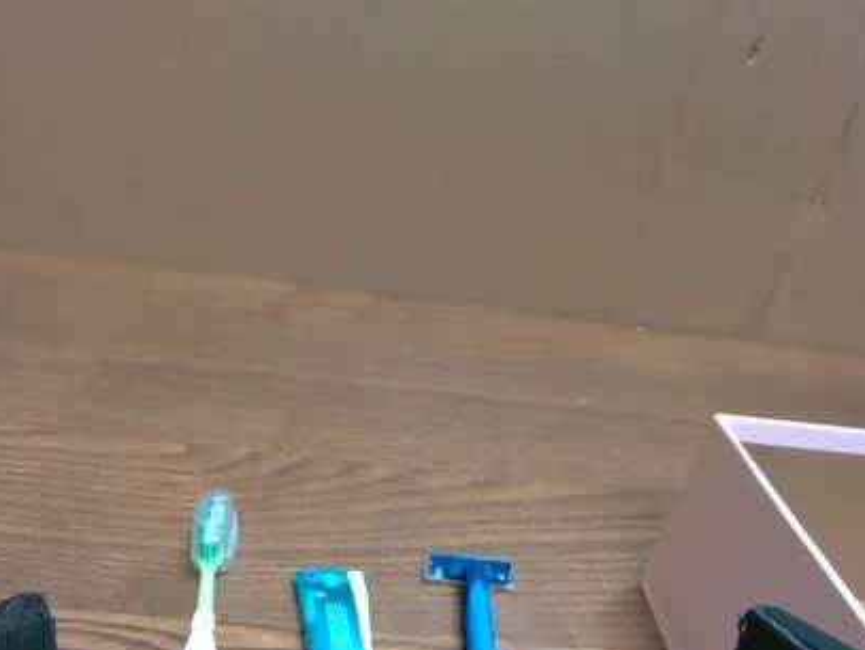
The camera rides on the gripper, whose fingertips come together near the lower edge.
The toothpaste tube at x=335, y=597 is located 0.22 m from the end effector's fingertips.
